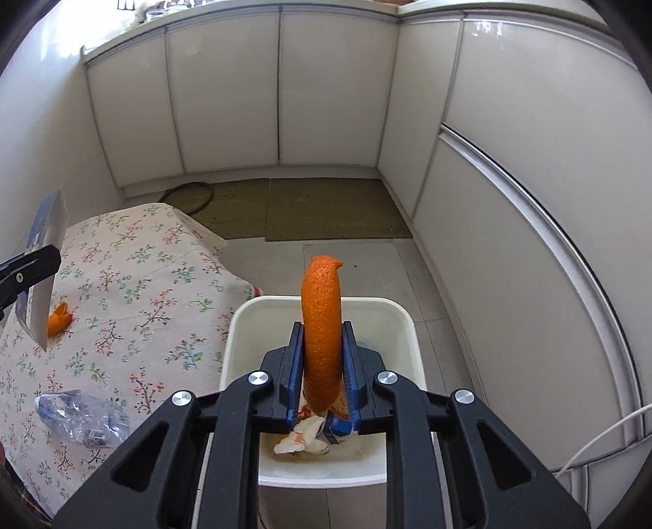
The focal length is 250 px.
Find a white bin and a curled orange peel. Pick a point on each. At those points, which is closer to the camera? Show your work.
White bin: pixel (401, 322), depth ≈ 30.6 cm
Curled orange peel: pixel (322, 326), depth ≈ 10.5 cm
Depths: 10.5 < 30.6
Closer: curled orange peel
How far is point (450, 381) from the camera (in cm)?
48.9
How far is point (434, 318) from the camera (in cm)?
61.0
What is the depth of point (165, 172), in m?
0.865
